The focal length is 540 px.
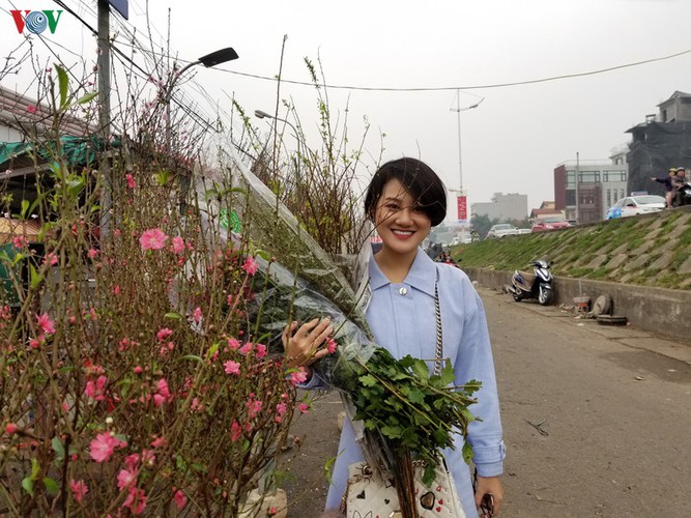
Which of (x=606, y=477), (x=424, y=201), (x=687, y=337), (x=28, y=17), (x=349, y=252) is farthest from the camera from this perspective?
(x=687, y=337)

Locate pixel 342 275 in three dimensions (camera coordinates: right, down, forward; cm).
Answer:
(-1, 4, 151)

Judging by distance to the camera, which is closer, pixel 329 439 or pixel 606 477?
pixel 606 477

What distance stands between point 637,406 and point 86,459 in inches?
200

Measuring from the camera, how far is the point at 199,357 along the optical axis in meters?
0.92

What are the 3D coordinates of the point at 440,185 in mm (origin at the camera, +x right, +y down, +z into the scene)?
(289, -222, 1643)

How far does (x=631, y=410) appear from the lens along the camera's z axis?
189 inches

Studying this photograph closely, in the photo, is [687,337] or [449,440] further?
[687,337]

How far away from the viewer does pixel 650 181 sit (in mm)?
45375

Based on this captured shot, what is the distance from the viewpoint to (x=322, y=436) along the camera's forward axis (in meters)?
4.25

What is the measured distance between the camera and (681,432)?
166 inches

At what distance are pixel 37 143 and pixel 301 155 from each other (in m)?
1.16

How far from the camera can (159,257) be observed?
162 centimetres

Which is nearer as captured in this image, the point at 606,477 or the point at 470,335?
the point at 470,335

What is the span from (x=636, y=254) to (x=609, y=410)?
273 inches

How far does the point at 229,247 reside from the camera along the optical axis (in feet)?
4.01

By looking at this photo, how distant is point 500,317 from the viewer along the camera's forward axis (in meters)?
10.8

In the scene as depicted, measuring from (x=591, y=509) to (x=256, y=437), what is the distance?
2521 mm

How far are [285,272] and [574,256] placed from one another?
44.8ft

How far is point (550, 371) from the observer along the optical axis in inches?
247

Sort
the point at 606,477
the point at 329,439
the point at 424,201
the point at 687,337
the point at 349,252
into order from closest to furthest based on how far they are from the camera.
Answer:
1. the point at 424,201
2. the point at 349,252
3. the point at 606,477
4. the point at 329,439
5. the point at 687,337

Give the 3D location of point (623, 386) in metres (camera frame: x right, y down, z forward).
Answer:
(2.85, 1.31, 5.55)

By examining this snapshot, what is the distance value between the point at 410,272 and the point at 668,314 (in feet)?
24.7
